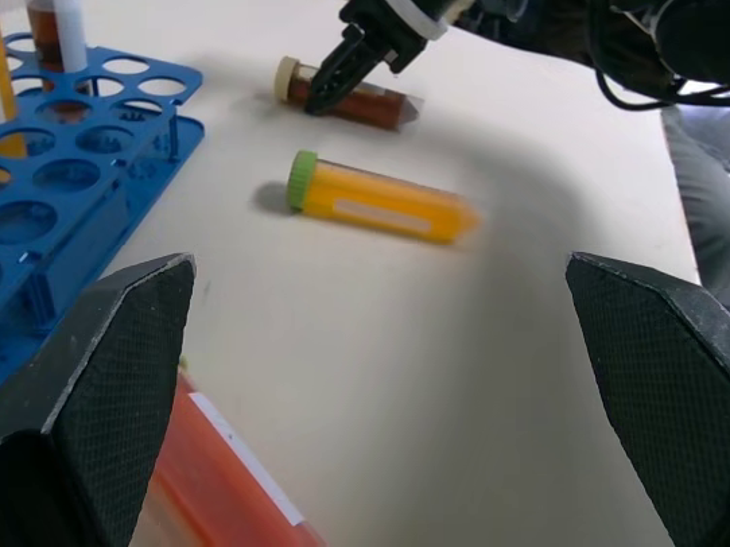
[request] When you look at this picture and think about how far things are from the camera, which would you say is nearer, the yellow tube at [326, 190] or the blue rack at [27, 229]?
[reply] The blue rack
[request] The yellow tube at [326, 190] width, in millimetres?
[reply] 30mm
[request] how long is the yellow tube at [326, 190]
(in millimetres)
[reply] 106mm
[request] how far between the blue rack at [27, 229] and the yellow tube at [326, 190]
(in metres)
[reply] 0.149m
